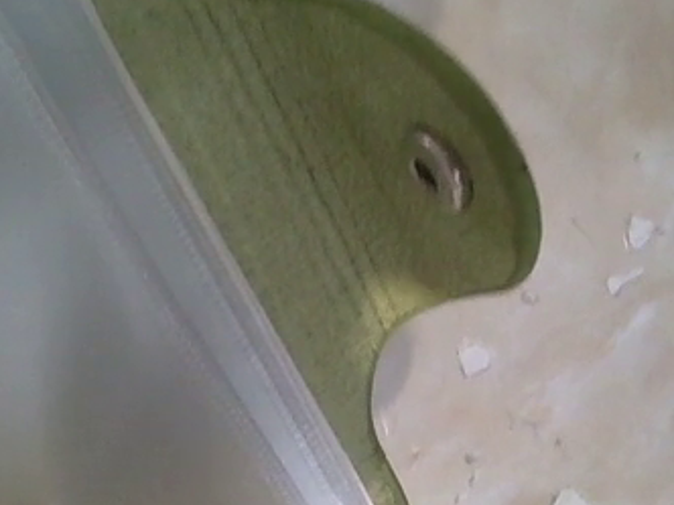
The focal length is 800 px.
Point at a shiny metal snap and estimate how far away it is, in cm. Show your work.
Location: (437, 167)
Endpoints: (409, 138), (471, 199)
Size in pixels = √((471 − 409)² + (199 − 138)²) = 87 px
True size ≈ 1.3 cm
Distance from the camera = focal length × true size ÷ size in pixels = 800 × 1.3 ÷ 87 = 12.0 cm
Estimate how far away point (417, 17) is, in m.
0.121
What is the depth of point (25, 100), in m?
0.091
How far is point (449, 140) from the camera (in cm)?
11.3
